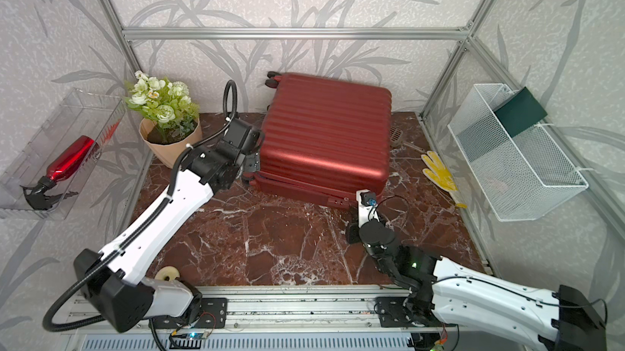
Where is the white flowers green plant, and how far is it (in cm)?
(175, 113), 86.9 cm
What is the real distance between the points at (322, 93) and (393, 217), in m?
0.484
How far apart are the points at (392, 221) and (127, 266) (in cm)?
79.3
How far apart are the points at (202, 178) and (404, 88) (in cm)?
100.3
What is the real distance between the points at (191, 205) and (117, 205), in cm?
66.3
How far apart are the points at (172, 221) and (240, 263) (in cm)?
46.5
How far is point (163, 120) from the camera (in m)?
0.846
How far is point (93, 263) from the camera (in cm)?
39.7
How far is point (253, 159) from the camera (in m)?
0.679
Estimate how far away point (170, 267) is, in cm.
80.7
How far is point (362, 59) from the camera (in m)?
1.073
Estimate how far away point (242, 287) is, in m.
0.805
